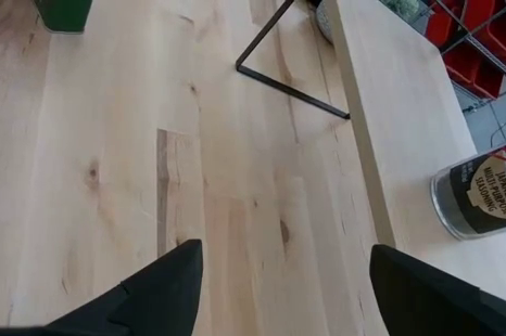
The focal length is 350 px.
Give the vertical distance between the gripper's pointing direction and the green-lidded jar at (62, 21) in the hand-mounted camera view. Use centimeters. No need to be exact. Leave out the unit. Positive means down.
-9
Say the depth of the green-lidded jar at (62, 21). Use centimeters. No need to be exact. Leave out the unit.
28
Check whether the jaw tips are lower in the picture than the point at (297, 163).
yes
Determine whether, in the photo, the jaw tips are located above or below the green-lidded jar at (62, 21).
below
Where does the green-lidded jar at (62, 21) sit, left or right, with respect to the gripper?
left
